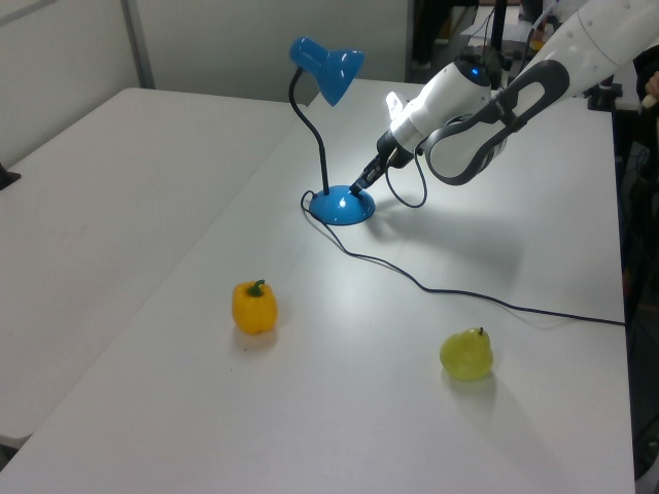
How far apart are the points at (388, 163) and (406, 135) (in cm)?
7.5
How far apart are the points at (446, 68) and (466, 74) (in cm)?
3.8
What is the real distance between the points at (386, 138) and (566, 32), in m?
0.370
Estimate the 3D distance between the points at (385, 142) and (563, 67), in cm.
36.0
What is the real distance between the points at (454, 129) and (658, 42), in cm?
30.8
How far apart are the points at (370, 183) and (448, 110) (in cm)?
21.2
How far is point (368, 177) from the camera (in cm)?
120.3
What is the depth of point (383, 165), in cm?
119.7
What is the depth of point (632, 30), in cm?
87.0
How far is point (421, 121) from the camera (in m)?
1.111
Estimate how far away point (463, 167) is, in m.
1.011
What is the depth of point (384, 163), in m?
1.194
